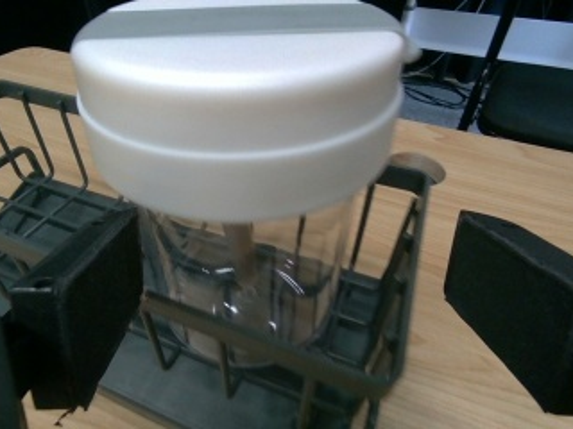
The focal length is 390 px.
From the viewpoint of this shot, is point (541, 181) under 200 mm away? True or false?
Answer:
False.
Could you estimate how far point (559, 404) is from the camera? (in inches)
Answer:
Approximately 3 in.
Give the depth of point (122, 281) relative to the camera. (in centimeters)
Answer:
I'd say 8 cm.
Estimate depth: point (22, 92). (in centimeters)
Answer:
It's 20 cm away.
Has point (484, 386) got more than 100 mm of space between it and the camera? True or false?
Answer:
True.
